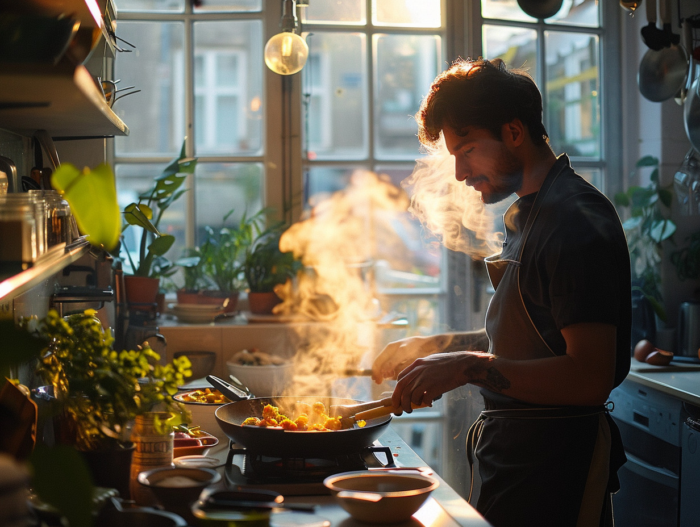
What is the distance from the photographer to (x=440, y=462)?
3465 mm

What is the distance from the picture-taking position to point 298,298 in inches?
122

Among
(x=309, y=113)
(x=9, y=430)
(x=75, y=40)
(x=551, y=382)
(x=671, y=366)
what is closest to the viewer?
(x=9, y=430)

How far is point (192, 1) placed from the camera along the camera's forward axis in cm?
326

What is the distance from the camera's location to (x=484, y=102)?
169 cm

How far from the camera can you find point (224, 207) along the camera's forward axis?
3.33 metres

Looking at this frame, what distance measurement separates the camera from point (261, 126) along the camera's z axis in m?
3.32

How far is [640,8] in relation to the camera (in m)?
3.46

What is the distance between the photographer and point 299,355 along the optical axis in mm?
2857

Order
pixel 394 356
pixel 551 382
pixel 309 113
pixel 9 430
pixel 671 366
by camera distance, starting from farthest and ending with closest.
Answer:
pixel 309 113
pixel 671 366
pixel 394 356
pixel 551 382
pixel 9 430

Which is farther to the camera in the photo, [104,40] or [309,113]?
[309,113]

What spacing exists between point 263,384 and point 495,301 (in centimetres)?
95

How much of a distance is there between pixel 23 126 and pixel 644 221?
289 cm

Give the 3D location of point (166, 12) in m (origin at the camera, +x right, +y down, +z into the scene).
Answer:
(-0.90, -1.24, 3.25)

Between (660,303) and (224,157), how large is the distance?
7.62 feet

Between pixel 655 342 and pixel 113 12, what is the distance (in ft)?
9.47

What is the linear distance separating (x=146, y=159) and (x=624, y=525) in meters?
2.75

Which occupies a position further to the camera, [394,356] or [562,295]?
[394,356]

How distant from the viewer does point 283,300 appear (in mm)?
3080

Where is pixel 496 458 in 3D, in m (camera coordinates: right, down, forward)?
(0.37, 0.49, 1.67)

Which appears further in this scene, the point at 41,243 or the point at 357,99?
the point at 357,99

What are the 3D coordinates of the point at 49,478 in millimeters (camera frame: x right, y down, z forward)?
(-308, 221, 677)

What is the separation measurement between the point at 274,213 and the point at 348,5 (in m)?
1.14
